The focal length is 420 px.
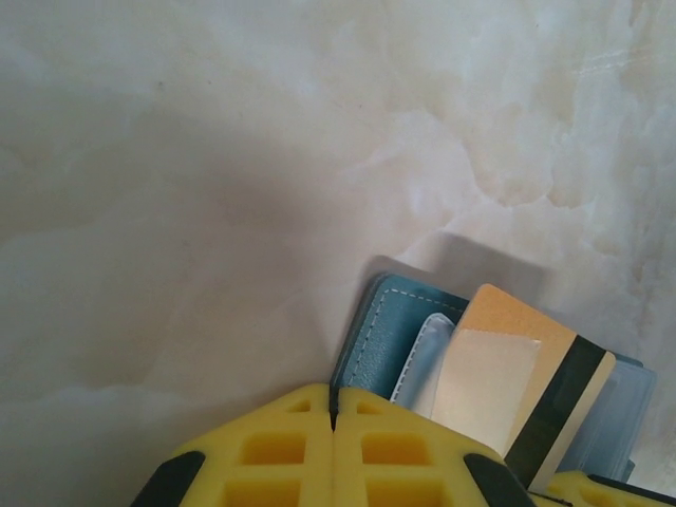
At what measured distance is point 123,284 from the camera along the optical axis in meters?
0.068

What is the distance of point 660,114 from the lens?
0.156 metres

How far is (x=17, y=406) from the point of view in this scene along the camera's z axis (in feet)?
0.206

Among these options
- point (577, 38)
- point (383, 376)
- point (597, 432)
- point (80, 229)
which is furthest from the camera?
point (597, 432)

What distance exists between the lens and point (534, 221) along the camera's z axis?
12.6cm

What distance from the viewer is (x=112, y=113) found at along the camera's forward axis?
6.2cm

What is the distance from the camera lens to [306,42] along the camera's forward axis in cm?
7.6

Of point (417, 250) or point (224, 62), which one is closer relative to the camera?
point (224, 62)

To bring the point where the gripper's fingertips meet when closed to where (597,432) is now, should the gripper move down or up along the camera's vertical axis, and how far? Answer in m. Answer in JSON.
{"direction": "down", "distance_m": 0.026}

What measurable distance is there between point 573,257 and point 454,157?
2.78 inches

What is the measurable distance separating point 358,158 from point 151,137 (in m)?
0.041

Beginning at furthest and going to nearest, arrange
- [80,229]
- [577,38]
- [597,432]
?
[597,432] → [577,38] → [80,229]

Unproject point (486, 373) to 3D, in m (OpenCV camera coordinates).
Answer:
(0.037, 0.028, 0.100)

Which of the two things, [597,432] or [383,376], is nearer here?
[383,376]

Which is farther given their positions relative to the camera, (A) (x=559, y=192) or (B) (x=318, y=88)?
(A) (x=559, y=192)

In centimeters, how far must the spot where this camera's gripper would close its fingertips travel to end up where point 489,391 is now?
3.9

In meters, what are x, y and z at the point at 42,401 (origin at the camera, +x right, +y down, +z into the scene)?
(-0.045, 0.023, 0.065)

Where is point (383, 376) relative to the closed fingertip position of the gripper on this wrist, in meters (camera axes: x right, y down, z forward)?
(0.011, -0.006, 0.003)

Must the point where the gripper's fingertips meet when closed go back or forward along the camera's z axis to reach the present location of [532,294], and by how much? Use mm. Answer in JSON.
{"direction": "forward", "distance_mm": 39}

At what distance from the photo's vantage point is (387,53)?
0.086 m

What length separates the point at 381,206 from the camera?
9.3 cm

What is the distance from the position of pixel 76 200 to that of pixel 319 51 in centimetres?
4.9

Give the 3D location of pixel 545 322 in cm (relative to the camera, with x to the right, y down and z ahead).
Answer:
(5.3, 1.6, 10.3)

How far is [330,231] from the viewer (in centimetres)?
8.7

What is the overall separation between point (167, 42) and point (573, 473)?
0.524 feet

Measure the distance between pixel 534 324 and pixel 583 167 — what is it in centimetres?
6.5
